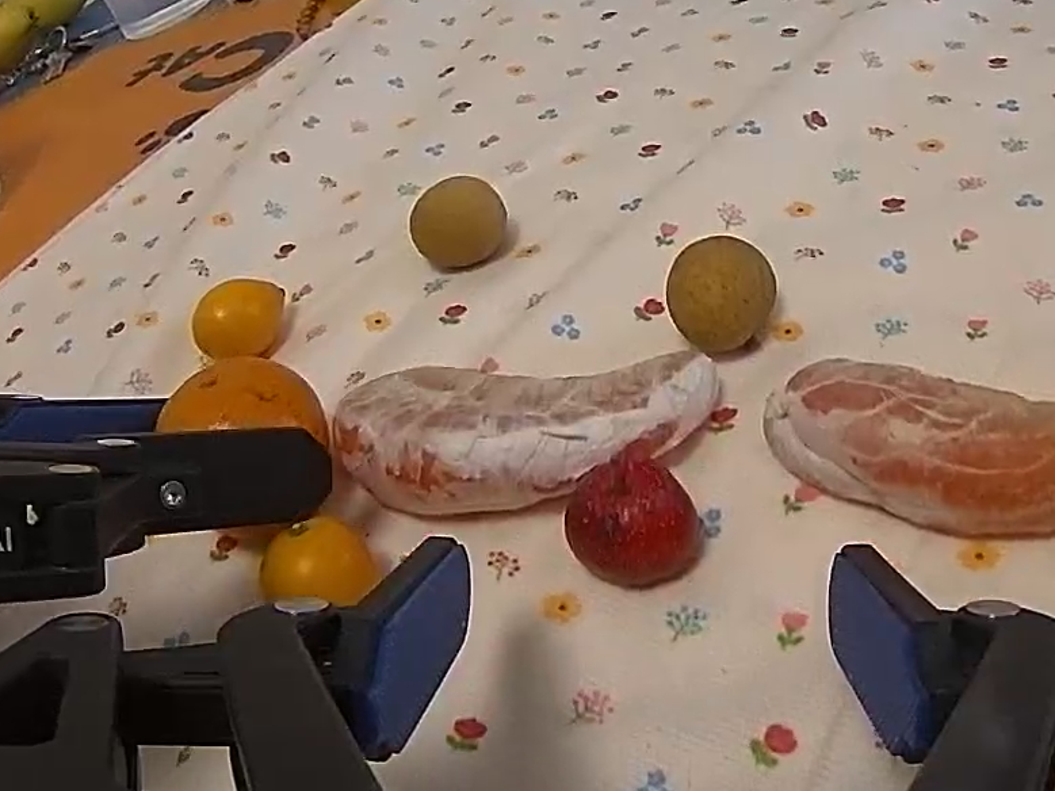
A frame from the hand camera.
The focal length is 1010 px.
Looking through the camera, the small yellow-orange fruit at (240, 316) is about 26.8 cm away.
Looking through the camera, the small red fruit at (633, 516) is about 18.2 cm away.
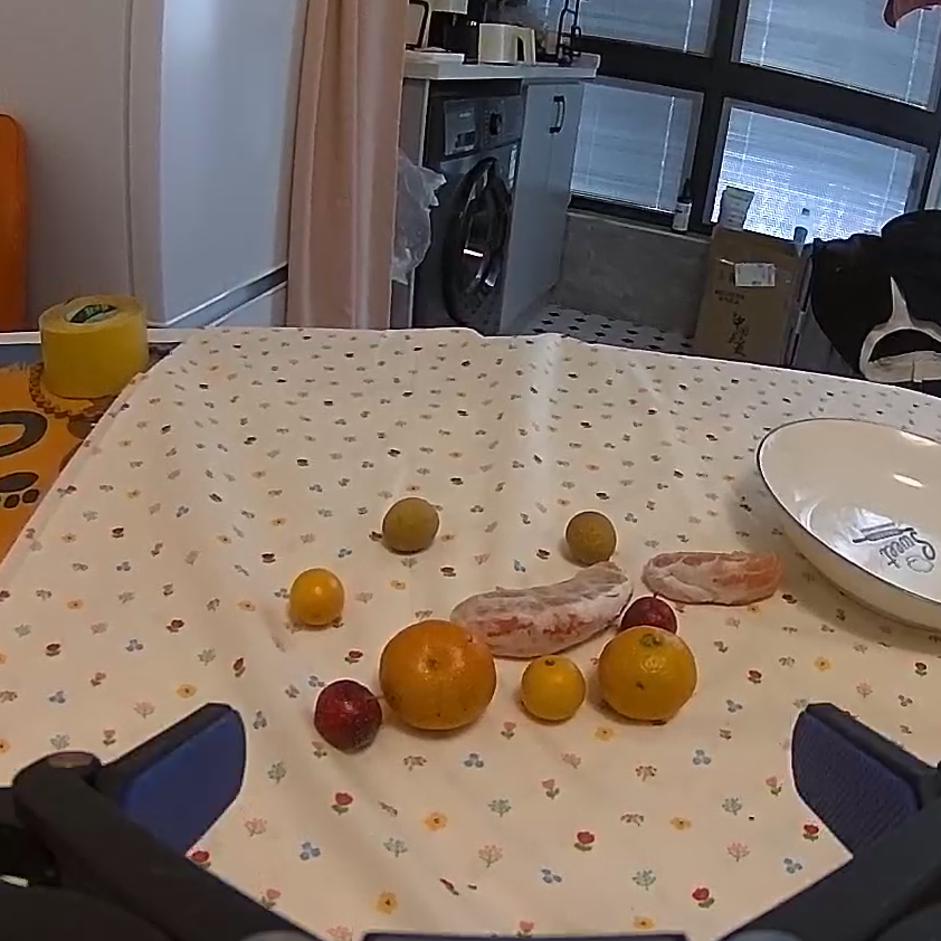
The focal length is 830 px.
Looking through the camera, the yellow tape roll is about 49.8 cm away.
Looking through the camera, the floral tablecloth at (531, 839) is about 27.2 cm away.
